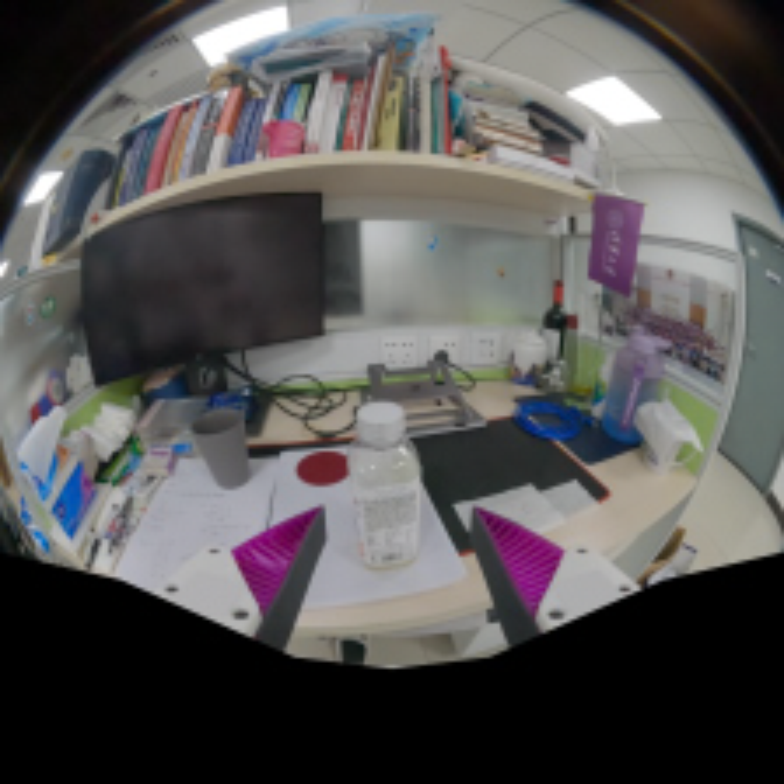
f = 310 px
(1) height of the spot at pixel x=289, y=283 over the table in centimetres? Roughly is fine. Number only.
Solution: 28
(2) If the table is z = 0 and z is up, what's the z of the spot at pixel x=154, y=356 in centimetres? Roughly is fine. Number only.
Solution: 19
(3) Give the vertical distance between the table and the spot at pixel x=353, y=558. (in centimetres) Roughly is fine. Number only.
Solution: 0
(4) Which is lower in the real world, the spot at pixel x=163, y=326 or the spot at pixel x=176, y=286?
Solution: spot at pixel x=163, y=326
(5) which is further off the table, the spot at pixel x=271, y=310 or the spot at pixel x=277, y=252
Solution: spot at pixel x=277, y=252
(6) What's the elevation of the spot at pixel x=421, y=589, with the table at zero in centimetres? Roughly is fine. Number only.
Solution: 0
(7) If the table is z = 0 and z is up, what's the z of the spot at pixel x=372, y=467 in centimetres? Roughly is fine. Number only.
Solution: 15
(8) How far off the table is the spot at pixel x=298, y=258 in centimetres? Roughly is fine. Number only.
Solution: 33
